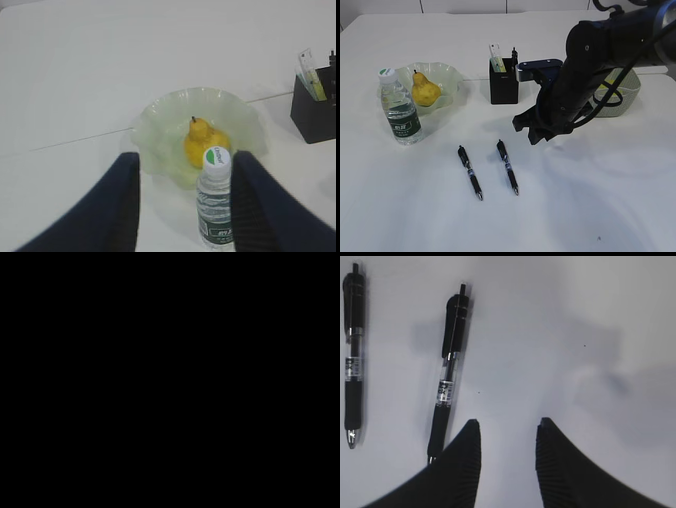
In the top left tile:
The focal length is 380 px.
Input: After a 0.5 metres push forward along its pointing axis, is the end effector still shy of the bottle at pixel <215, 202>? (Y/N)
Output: N
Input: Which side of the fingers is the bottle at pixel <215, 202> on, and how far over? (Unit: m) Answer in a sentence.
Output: The arm's lateral step to align the jaws with the bottle at pixel <215, 202> is 0.041 metres to the right.
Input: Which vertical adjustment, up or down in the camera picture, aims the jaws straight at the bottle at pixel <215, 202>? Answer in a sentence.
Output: To line up on the bottle at pixel <215, 202>, the camera view shows the gripper should go down.
